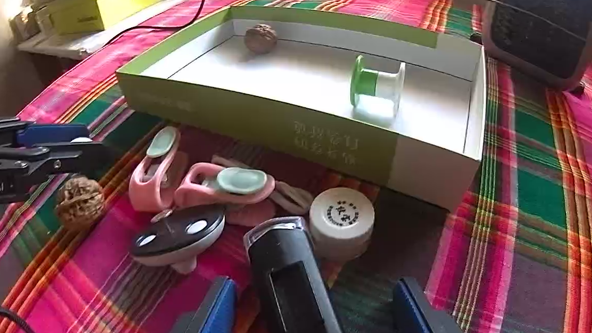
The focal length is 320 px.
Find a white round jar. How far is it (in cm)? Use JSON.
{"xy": [343, 217], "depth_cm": 12.5}
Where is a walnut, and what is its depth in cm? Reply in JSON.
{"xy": [80, 202], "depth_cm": 13.2}
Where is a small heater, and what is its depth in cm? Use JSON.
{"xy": [546, 16], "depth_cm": 18.8}
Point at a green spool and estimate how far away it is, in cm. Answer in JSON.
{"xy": [377, 83], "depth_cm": 17.6}
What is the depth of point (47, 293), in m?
0.120
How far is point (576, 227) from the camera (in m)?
0.136
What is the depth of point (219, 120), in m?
0.173
